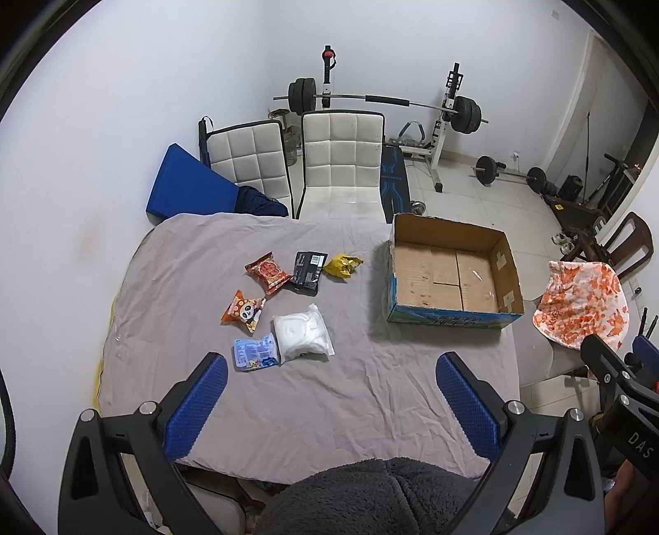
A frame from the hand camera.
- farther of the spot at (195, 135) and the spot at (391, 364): The spot at (195, 135).
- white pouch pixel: (303, 338)
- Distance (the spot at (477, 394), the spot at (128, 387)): 752 mm.
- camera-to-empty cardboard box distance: 641 mm.
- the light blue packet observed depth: 518 mm.
